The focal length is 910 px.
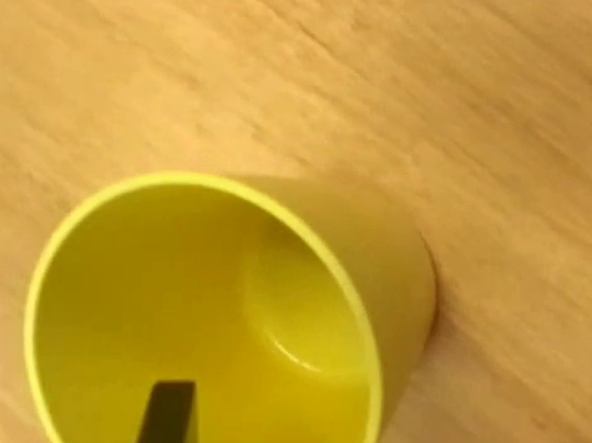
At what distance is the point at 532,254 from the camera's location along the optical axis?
227mm

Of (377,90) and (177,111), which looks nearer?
(377,90)

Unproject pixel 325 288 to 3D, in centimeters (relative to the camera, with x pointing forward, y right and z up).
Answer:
(24.8, 0.8, -1.8)

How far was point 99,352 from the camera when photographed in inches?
8.08

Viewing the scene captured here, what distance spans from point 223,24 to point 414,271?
89 millimetres

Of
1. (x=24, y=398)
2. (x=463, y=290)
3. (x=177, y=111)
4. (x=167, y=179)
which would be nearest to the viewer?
(x=167, y=179)

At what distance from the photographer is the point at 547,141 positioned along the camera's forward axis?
8.74 inches

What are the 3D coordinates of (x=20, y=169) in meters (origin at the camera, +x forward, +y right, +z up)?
(0.283, -0.085, 0.016)

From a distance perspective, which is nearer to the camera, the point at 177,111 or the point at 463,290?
the point at 463,290

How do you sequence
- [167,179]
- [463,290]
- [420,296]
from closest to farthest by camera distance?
[167,179] < [420,296] < [463,290]

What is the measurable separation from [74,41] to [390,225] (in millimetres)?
115

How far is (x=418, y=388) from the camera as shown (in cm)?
24.3

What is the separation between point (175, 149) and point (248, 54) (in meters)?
0.035

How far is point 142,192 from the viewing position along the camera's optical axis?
177 millimetres

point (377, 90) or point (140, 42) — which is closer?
point (377, 90)

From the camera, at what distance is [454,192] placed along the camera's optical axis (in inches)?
9.15

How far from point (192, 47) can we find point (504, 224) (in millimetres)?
97

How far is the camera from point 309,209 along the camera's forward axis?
17.2 centimetres

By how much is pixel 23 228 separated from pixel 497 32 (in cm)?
15.5

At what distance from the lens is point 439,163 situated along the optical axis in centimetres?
23.3

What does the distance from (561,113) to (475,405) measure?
0.077 meters

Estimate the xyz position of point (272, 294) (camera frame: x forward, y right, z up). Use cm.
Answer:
(25.4, -0.7, -2.1)

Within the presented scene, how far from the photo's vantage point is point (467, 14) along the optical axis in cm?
22.6
